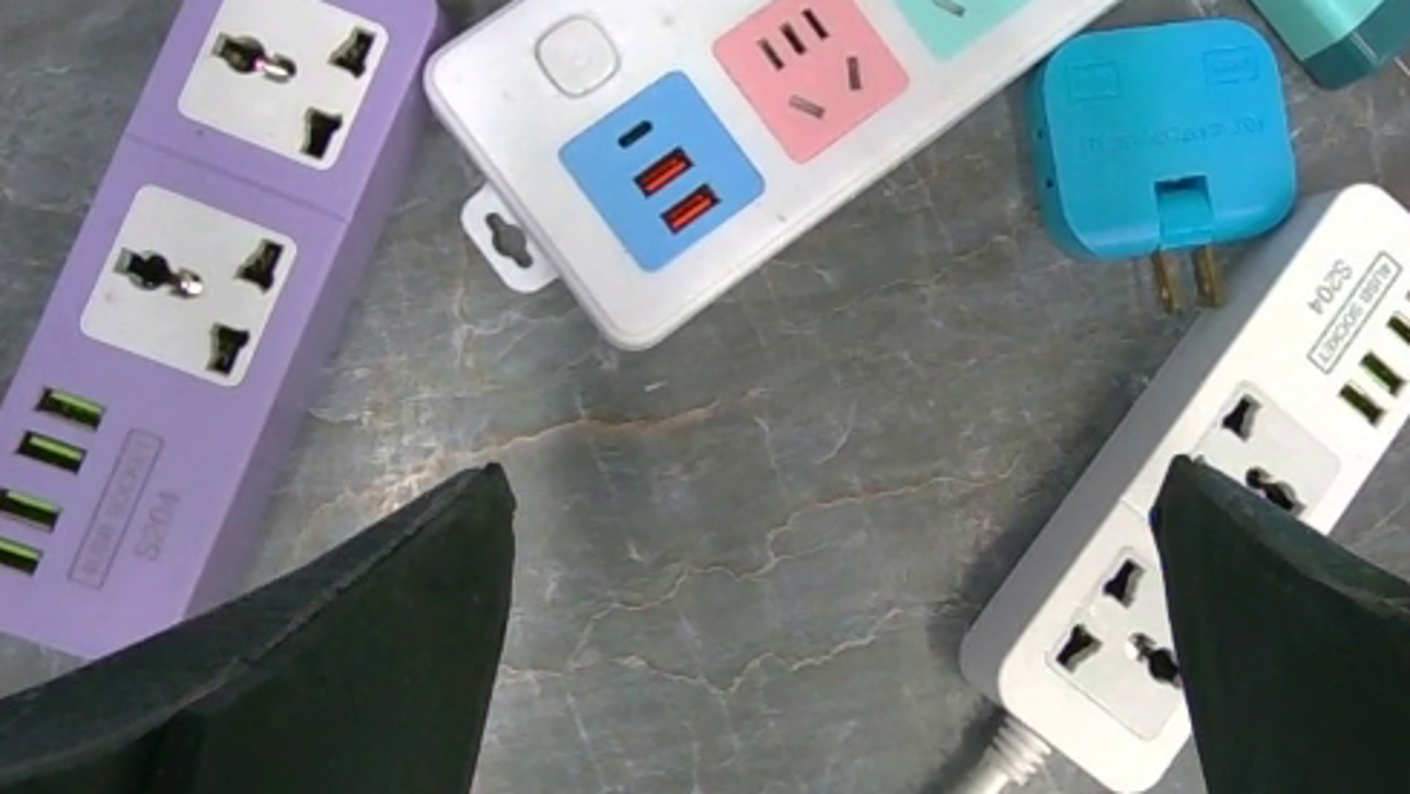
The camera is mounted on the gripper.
Tell me if the blue adapter near [1161, 130] is wider than 0.034 m.
Answer: Yes
How far does the blue adapter near [1161, 130] lie from the point of view of this shot, in m?
Answer: 0.313 m
